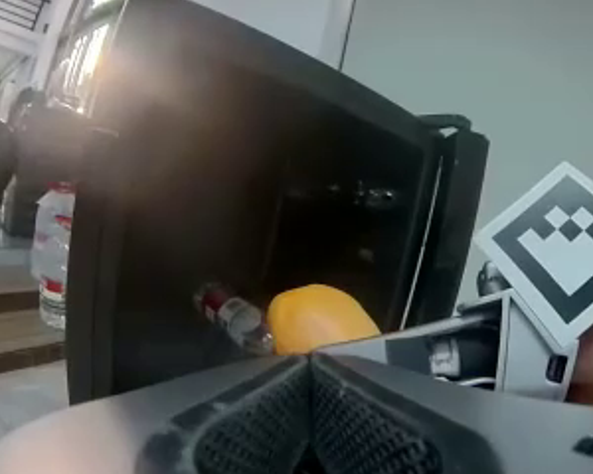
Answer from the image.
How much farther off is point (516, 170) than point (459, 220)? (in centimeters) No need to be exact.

82 cm

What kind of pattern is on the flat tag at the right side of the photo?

It has a blocky black-and-white pattern of squares inside a dark border.

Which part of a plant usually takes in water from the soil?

The roots

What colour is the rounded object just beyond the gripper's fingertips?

It is yellow-orange.

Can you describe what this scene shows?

A gripper is pointed toward the open front of a dark, box-like compartment. A rounded, fruit-like object and a clear plastic bottle are near the gripper, and more clear bottles stand off to the left. A plain wall and a square printed marker can be seen on the right.

